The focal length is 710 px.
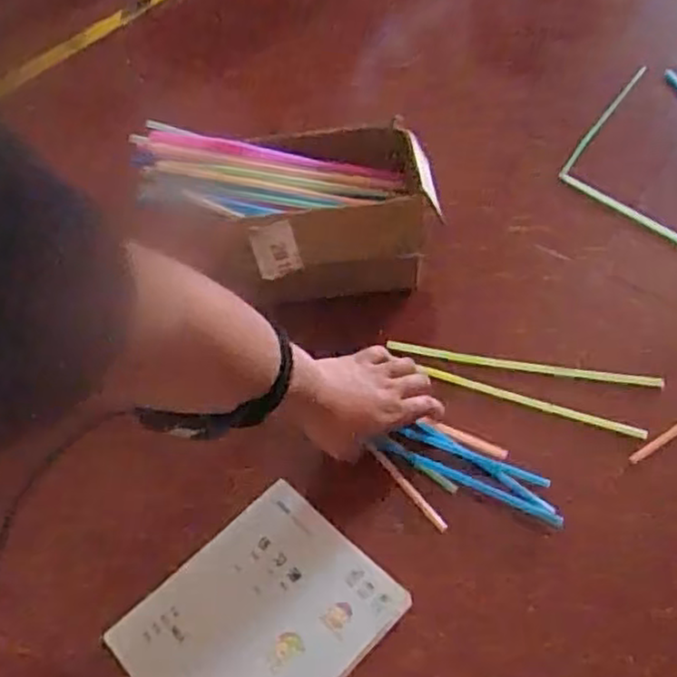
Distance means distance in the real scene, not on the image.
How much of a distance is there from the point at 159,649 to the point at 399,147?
19.93 inches

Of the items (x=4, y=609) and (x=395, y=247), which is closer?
(x=4, y=609)

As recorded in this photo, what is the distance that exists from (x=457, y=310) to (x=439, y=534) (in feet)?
0.800

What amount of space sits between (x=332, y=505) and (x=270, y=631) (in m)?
0.112

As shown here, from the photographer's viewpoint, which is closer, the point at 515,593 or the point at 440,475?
the point at 515,593

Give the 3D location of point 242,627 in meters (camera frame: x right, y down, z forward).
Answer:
(-0.074, 0.224, 0.546)

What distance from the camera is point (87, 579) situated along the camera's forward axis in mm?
563

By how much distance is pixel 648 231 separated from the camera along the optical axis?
0.780m

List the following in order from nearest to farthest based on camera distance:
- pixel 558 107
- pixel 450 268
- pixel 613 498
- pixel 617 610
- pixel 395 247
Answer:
pixel 617 610
pixel 613 498
pixel 395 247
pixel 450 268
pixel 558 107

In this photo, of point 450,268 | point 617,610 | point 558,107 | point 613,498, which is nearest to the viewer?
point 617,610

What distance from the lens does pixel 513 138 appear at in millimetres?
924

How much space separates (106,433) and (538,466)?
1.223 feet

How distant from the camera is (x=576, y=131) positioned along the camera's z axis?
0.889m

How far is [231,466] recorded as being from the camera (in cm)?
61.4

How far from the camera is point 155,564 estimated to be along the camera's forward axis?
0.576 metres

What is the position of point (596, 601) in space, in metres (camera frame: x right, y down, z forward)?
(0.199, 0.202, 0.544)

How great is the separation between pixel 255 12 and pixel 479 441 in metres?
1.126

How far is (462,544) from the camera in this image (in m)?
0.578

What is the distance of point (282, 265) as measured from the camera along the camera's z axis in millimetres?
643

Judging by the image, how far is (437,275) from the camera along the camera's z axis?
749 millimetres

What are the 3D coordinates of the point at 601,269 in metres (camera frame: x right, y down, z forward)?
(0.281, -0.073, 0.756)

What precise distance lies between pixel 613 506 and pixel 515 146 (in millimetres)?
501
